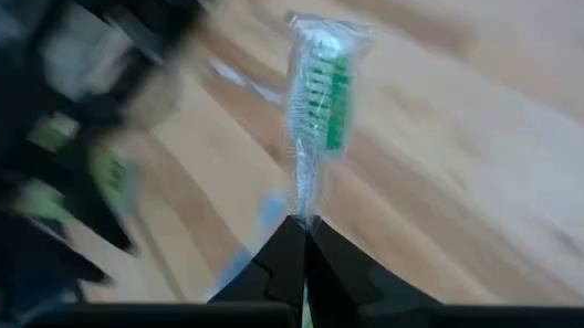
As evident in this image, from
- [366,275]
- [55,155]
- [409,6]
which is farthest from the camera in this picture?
[409,6]

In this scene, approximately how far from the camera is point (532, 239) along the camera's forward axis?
25.5 cm

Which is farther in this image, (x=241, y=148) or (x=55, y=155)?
(x=241, y=148)

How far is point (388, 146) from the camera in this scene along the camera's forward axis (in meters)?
0.327

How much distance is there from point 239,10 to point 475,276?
1.395ft

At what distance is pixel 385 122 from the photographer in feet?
1.102

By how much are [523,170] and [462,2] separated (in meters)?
0.165

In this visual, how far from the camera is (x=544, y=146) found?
26.9 centimetres

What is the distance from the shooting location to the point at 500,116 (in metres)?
0.290

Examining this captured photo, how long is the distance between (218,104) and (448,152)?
0.279 metres

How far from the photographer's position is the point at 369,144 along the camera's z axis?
337 millimetres

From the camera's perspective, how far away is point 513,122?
0.933ft

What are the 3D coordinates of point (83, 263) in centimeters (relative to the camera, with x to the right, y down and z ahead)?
(-13.6, 6.5, 22.4)

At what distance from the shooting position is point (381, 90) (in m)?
0.349

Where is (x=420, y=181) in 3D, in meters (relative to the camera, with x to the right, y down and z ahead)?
(0.106, 0.015, 0.304)

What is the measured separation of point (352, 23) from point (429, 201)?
0.209 meters

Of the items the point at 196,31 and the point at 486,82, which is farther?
the point at 196,31

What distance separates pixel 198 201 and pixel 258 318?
40.3 cm

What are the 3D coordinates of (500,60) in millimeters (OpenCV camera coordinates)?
(169, -85, 304)

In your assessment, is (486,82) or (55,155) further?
(486,82)

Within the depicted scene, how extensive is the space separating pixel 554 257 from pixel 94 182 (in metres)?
0.314

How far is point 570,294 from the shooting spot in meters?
0.237

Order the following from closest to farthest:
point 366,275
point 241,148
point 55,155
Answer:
1. point 366,275
2. point 55,155
3. point 241,148
